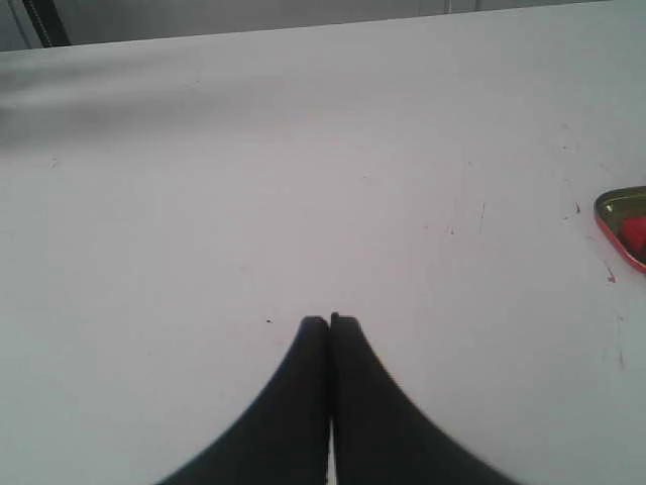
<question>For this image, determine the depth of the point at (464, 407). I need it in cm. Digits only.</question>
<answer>24.8</answer>
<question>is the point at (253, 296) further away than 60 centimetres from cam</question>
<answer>No.</answer>
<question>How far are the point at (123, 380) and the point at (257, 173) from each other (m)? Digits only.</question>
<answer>0.202</answer>
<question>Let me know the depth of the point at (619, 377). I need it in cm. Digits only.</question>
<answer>25.6</answer>
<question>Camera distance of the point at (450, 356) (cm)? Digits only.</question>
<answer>27.1</answer>
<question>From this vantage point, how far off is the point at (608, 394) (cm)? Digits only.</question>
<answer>24.9</answer>
